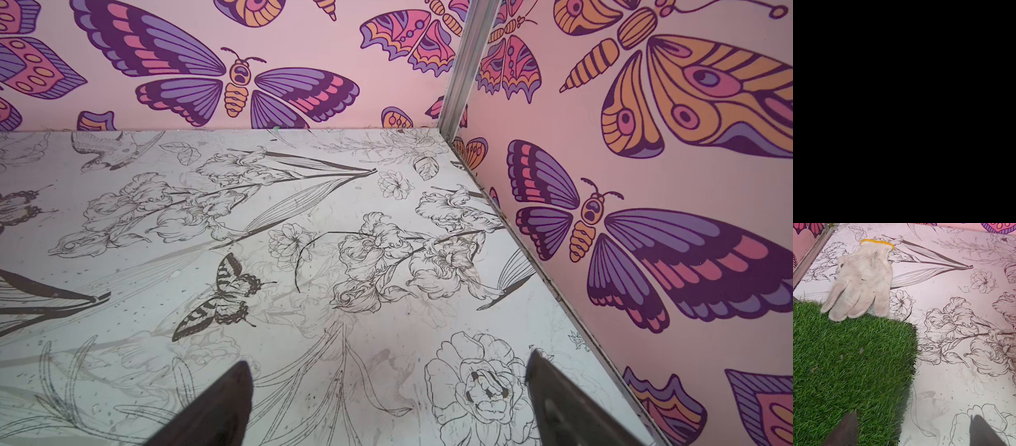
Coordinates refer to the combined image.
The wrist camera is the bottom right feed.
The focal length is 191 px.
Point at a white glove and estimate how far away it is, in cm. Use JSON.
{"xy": [860, 283], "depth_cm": 36.2}
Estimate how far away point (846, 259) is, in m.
0.389
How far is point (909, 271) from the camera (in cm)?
39.8
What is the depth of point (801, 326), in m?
0.304
